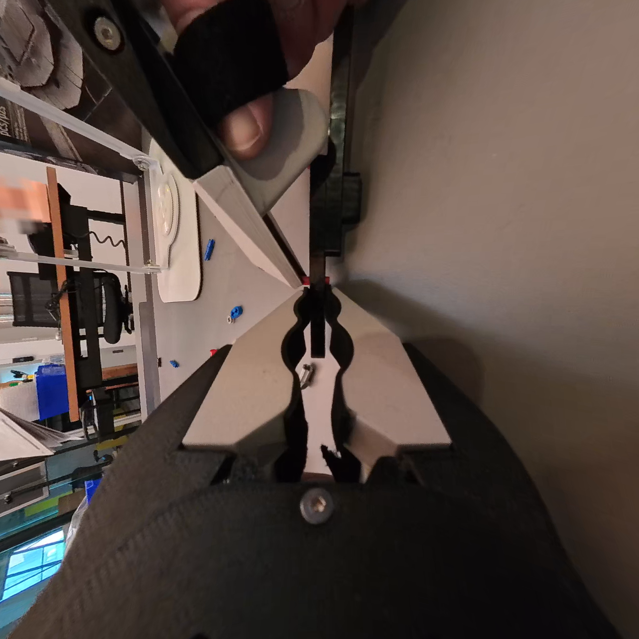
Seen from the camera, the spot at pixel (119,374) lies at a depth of 225.0 cm.
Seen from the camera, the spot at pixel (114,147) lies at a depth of 31.7 cm.
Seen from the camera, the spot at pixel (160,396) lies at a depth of 46.0 cm.
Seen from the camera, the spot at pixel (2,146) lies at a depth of 34.8 cm.
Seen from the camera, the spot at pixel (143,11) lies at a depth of 8.2 cm.
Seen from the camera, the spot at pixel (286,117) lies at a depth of 10.3 cm.
